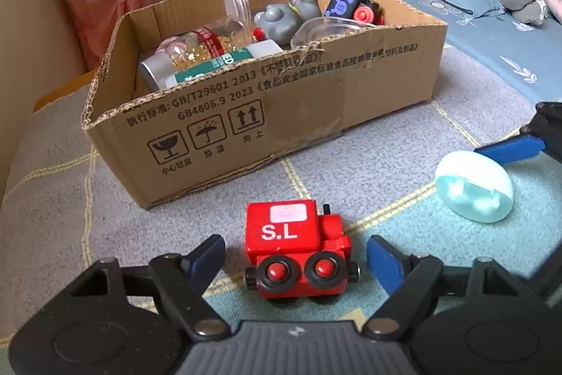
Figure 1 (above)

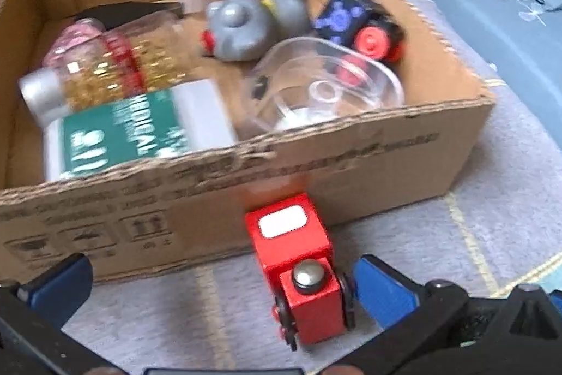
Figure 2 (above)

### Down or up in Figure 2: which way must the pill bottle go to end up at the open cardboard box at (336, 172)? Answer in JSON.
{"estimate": "down"}

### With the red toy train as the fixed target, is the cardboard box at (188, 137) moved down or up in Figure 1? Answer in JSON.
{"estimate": "down"}

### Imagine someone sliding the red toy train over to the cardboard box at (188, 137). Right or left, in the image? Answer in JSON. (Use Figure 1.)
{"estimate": "left"}

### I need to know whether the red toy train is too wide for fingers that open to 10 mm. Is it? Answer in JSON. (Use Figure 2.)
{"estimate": true}

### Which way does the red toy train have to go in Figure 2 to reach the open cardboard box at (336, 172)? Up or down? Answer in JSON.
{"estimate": "up"}

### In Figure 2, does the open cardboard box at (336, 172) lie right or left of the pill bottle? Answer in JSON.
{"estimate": "right"}

